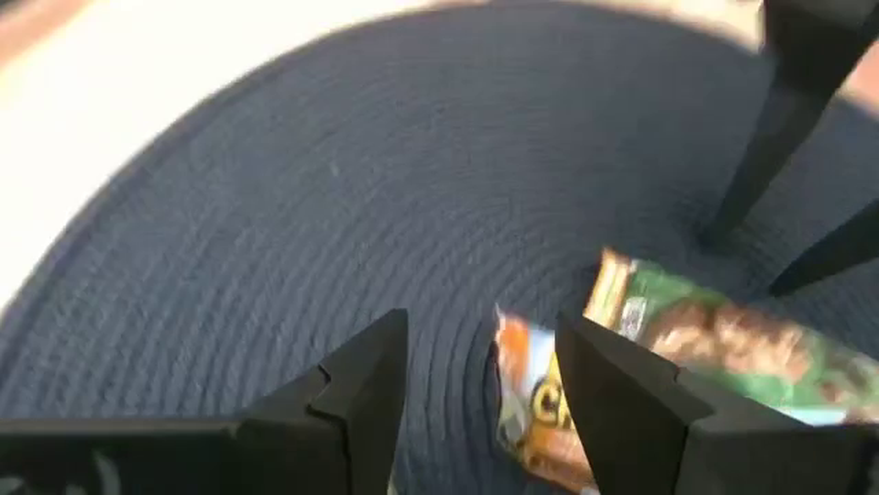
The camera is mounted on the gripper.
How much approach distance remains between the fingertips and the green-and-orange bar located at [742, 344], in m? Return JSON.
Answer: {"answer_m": 0.02}
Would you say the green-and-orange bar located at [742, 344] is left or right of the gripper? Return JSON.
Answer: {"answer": "right"}
